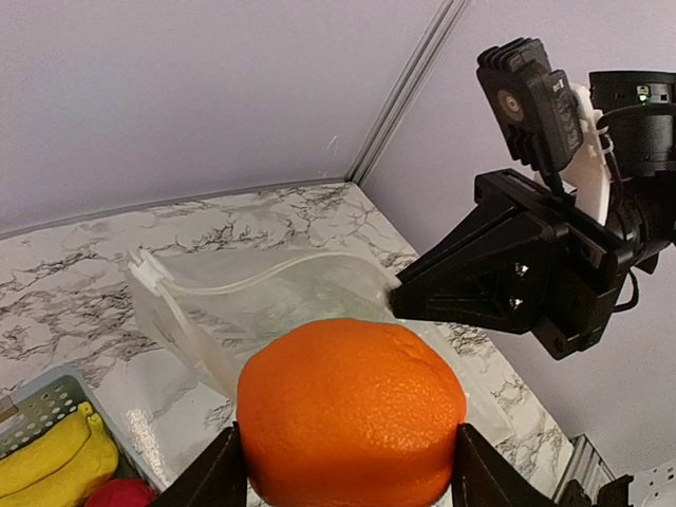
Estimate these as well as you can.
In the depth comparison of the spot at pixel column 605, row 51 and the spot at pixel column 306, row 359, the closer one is the spot at pixel column 306, row 359.
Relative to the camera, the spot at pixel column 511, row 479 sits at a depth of 0.061 m.
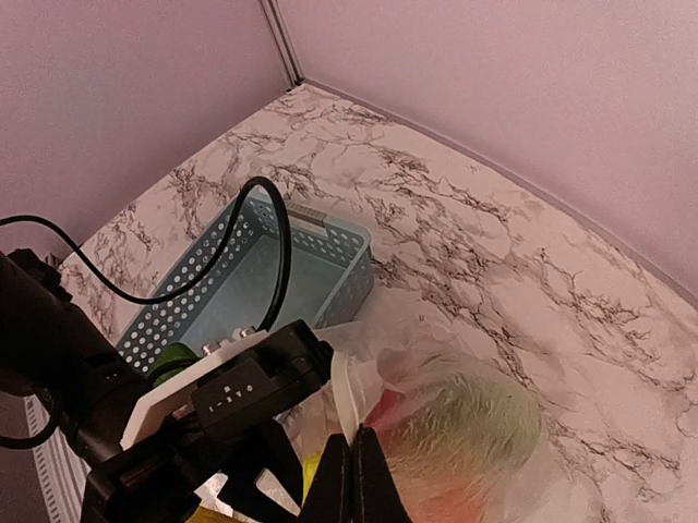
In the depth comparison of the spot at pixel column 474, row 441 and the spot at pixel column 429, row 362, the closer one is the spot at pixel column 474, row 441.
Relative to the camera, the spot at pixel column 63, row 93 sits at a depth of 0.544 m.
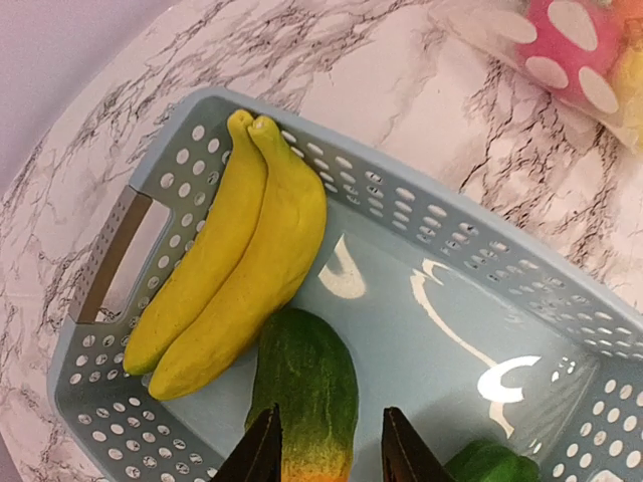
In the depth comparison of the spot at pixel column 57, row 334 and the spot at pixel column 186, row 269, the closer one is the spot at pixel column 186, row 269.
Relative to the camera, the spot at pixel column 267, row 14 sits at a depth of 0.257 m.
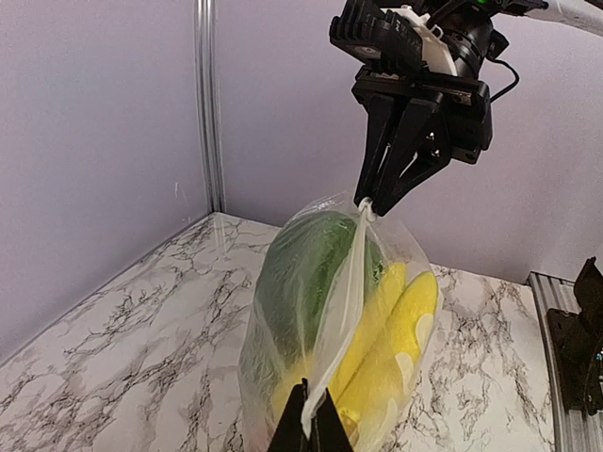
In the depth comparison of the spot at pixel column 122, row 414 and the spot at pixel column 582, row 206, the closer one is the spot at pixel column 122, row 414.
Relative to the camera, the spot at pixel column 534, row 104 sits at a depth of 0.404 m.
